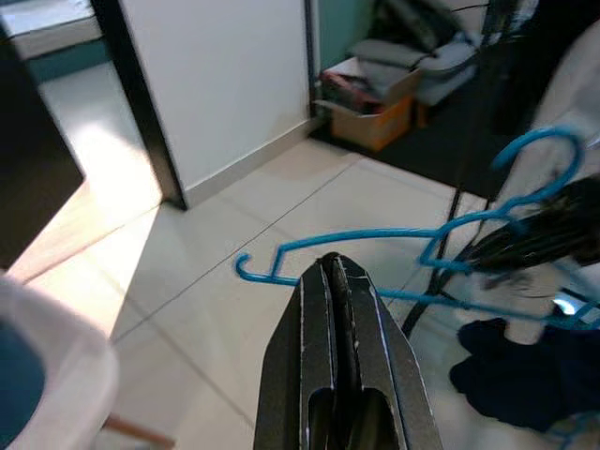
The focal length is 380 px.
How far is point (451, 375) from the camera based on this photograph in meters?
0.943

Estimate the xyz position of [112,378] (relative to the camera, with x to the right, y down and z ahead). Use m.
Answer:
(-0.327, 0.266, 0.666)

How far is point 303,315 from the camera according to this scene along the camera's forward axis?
0.083 meters

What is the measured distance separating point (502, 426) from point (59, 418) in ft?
2.948

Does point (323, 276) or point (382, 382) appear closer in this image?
point (382, 382)

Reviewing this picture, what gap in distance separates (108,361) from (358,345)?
74.4cm

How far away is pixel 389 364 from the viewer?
0.071 meters

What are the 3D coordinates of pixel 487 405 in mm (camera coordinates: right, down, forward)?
(432, 415, 877)

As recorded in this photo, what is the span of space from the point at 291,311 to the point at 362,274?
0.020m

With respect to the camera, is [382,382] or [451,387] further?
[451,387]

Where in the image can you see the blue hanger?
(434, 240)

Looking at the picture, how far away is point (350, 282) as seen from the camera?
0.292 feet

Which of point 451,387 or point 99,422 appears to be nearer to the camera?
point 99,422

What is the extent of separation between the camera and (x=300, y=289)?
92 mm

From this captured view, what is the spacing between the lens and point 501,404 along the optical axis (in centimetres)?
86.4

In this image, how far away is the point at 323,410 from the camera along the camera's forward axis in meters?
0.066

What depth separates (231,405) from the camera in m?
0.913

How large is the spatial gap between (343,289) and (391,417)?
0.098 feet
